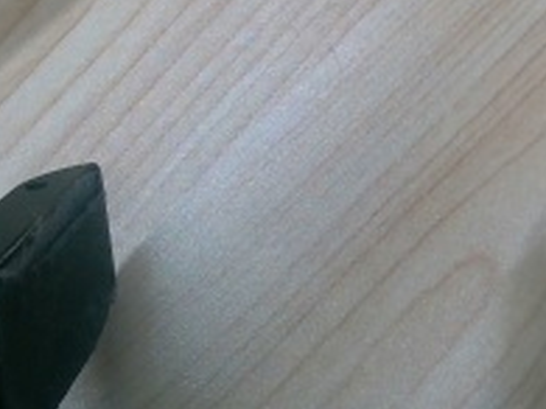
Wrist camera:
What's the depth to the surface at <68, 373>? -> Looks like 78 mm.
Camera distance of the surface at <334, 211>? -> Estimated at 106 mm.
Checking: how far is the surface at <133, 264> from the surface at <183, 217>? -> I'd say 12 mm.
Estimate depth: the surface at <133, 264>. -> Roughly 104 mm from the viewpoint.
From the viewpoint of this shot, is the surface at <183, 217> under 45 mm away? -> No
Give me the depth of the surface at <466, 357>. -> 94 mm, roughly.
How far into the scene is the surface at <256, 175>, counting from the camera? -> Estimated at 110 mm.
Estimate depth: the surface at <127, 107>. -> Depth: 118 mm.
